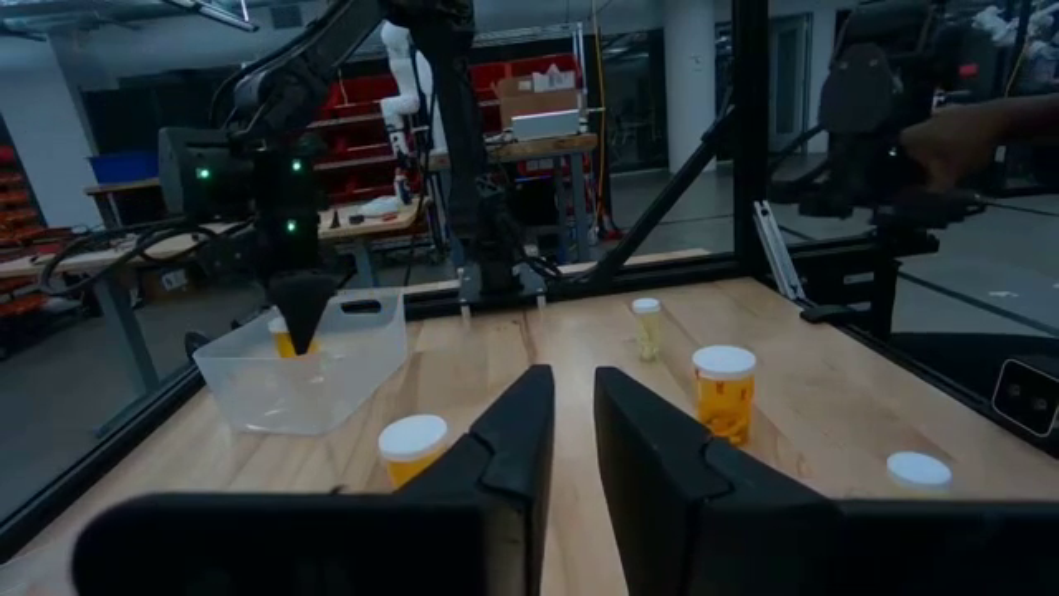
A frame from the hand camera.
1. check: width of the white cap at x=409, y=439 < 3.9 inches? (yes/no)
Yes
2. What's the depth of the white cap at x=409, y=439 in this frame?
13.6 inches
